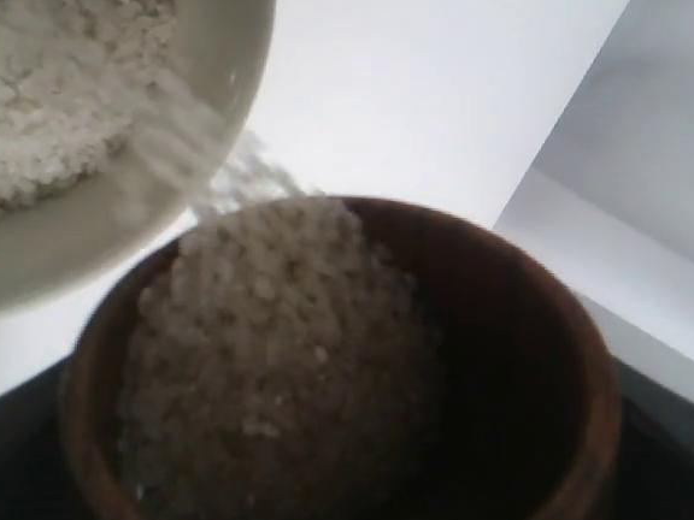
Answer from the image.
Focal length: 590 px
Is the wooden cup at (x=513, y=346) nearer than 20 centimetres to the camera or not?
yes
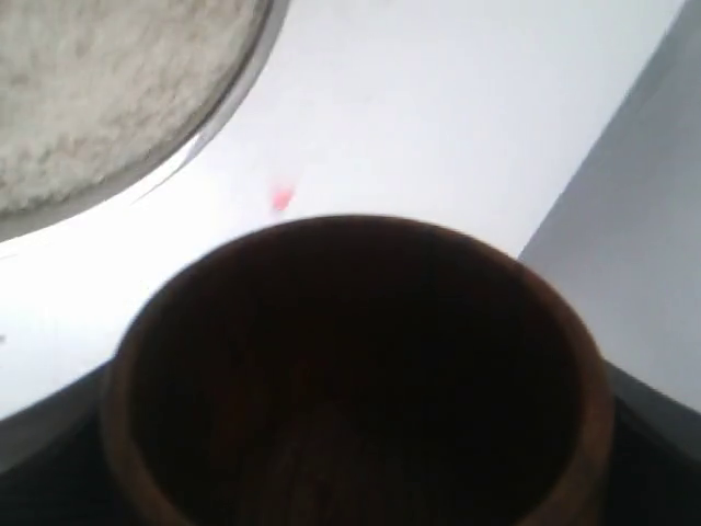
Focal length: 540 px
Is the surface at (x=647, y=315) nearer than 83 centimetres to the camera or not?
yes
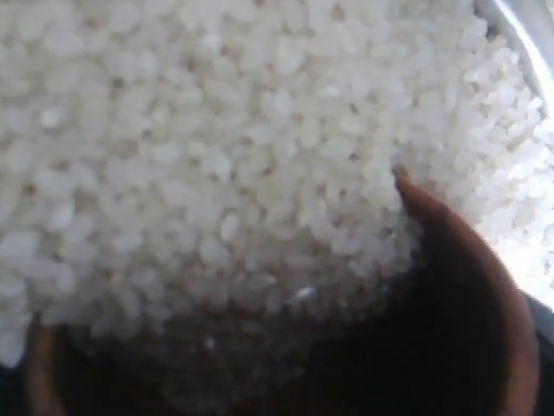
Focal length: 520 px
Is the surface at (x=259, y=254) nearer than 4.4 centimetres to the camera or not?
no
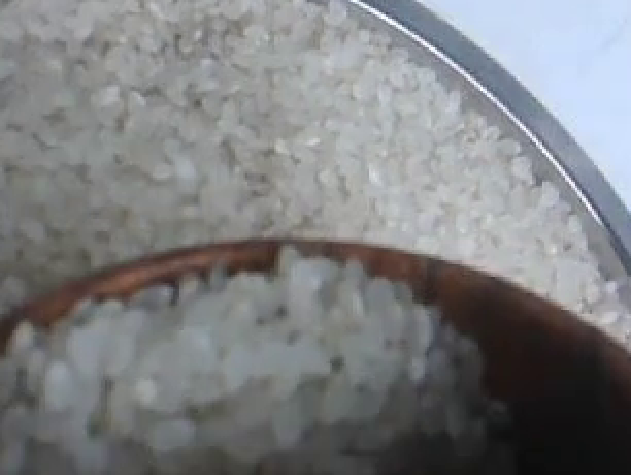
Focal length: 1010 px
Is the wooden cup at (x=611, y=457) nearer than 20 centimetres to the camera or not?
yes
